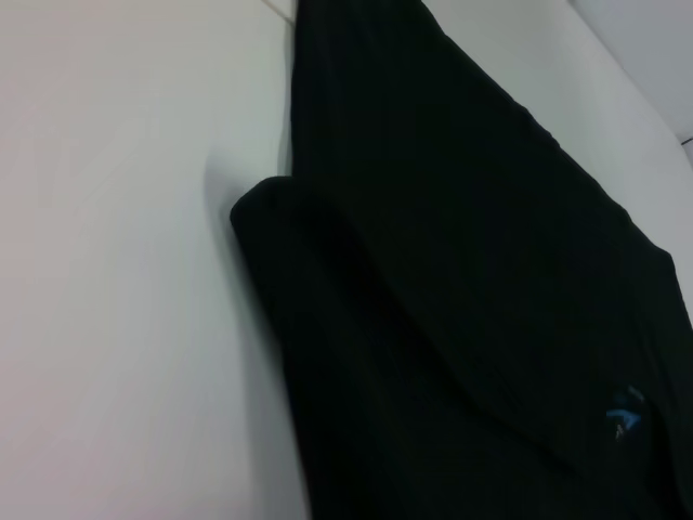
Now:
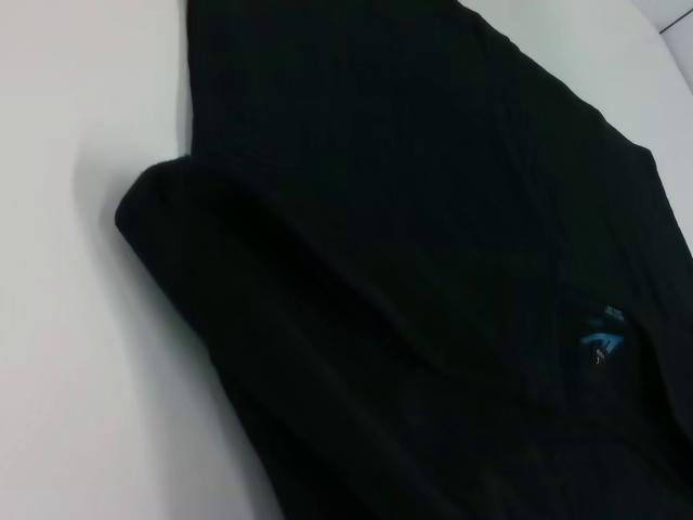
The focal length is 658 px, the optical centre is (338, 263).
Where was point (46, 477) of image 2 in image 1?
[151, 463]
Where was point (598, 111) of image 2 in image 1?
[625, 211]
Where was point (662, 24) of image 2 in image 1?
[683, 136]
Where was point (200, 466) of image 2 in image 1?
[270, 476]
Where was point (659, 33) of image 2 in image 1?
[681, 144]
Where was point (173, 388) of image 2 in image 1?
[252, 404]
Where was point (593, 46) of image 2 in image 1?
[620, 148]
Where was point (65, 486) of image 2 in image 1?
[165, 474]
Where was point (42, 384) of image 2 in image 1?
[154, 382]
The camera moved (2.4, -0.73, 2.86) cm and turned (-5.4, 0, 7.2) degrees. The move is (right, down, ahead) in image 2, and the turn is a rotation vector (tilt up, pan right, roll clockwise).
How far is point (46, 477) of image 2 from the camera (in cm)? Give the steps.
Match in image 1: (151, 463)
Lens distortion: small
Without the rotation = (151, 463) rotated by (5.4, 0, -7.2) degrees = (178, 418)
Parallax in x = 178 - 46 = 132 px
Pixels from centre = 178 - 338 = -160 px
Depth = (focal length · move right - pixels from centre · move ahead) / parallax = (658 · 2.4 - (-160) · 2.86) / 132 = (1579.2 - (-457.6)) / 132 = 2036.8 / 132 = 15.4 cm
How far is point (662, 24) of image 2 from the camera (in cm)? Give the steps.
Match in image 1: (683, 136)
Lens distortion: small
Without the rotation = (683, 136) rotated by (5.4, 0, -7.2) degrees = (669, 27)
Parallax in x = 669 - 662 = 7 px, too small to triangulate
Depth ≈ 104.6 cm
